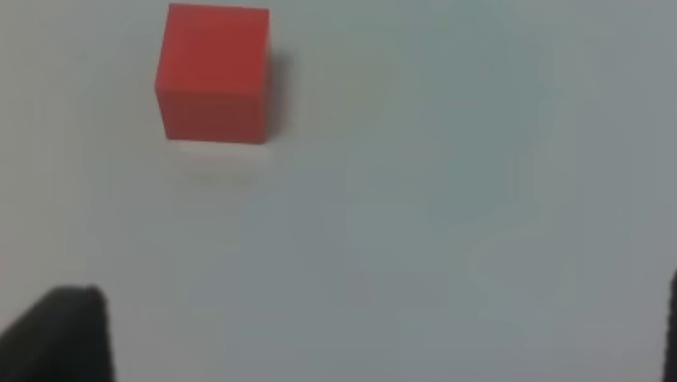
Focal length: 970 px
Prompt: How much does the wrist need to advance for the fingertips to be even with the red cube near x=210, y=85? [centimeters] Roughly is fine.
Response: approx. 25 cm

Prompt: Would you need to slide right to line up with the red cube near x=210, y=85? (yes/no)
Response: no

